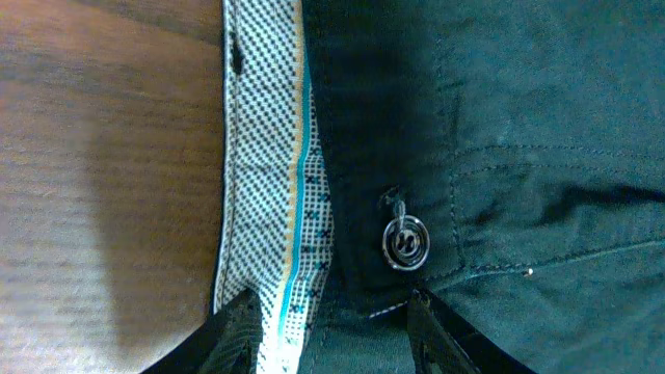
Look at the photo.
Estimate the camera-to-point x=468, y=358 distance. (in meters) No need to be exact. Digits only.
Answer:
0.06
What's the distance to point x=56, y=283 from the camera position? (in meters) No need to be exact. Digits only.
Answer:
0.08
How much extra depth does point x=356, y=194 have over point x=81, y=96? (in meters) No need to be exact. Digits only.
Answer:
0.02
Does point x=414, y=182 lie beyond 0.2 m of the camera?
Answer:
No.
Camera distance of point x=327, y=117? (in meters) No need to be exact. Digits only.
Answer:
0.10
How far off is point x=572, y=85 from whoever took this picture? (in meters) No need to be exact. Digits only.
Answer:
0.12
